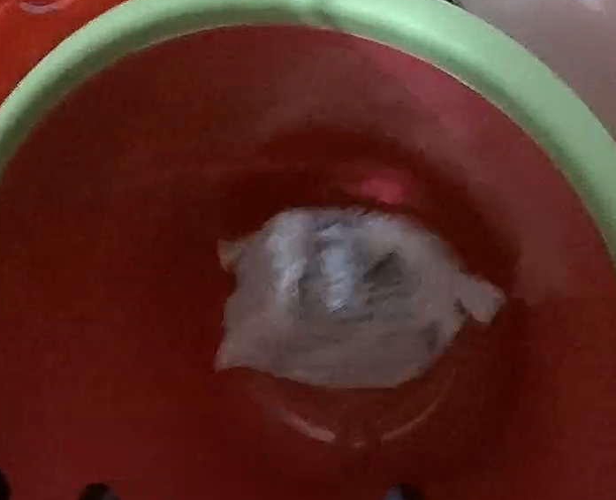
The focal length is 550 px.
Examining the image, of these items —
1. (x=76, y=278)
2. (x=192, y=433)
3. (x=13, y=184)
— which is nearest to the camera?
(x=13, y=184)

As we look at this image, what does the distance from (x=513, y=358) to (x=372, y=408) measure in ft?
0.375

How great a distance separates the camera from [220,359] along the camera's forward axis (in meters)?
0.337

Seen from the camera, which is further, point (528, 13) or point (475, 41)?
point (528, 13)

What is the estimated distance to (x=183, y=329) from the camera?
31.9 cm

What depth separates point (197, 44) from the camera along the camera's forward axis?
5.56 inches

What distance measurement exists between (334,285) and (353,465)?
0.123m

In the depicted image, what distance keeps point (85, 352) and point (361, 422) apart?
0.618 ft

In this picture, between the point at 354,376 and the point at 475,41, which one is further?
the point at 354,376

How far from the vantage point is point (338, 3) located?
111 mm

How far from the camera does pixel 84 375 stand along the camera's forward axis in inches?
10.09

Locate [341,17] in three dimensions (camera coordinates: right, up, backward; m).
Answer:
(0.008, 0.052, -0.113)

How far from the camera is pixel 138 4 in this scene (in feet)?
0.407

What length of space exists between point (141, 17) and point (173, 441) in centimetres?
24.7

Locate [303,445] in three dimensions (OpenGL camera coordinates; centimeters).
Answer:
(-0.2, -13.2, -35.2)

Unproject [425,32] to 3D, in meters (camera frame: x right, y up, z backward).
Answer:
(0.025, 0.047, -0.108)

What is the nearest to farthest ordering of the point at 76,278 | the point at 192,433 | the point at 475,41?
1. the point at 475,41
2. the point at 76,278
3. the point at 192,433

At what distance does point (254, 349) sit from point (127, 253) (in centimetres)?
10.8

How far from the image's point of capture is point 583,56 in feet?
0.952

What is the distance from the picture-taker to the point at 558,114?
0.103 meters

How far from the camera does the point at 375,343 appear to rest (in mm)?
321

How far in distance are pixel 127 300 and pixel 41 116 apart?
15.1cm

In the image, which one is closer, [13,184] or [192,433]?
[13,184]
